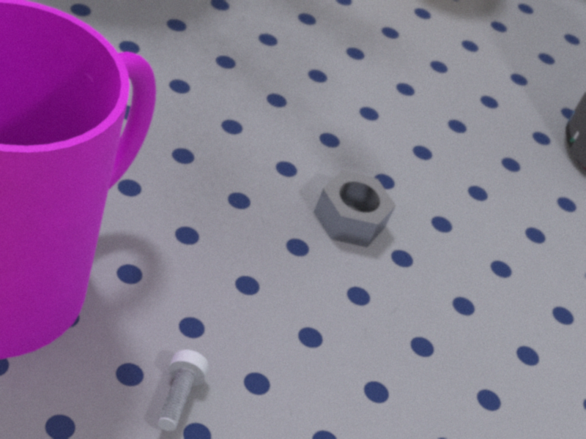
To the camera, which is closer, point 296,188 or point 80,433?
point 80,433

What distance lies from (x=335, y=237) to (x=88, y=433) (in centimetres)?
16.3

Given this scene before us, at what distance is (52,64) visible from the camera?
0.41 m

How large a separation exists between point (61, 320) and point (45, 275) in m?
0.04

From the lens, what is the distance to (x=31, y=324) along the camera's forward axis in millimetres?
417

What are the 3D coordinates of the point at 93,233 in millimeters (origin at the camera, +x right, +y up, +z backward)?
(-76, -5, -411)

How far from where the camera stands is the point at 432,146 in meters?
0.59

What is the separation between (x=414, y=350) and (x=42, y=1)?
0.920ft

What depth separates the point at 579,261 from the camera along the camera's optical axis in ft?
1.84

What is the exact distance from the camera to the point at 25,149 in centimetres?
34.7

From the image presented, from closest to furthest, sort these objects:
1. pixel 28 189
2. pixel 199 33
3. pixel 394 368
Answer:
pixel 28 189, pixel 394 368, pixel 199 33

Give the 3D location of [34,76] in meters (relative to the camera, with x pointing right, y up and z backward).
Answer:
(-0.101, 0.056, -0.421)

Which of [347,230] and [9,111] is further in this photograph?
[347,230]

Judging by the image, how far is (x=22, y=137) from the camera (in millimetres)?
444

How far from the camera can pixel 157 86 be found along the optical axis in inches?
22.24

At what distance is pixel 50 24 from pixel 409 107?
262mm

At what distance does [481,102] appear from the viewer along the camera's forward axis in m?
0.64

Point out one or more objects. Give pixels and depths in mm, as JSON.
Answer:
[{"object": "nut", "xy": [358, 198], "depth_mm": 538}, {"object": "mug", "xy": [63, 178], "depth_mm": 364}]
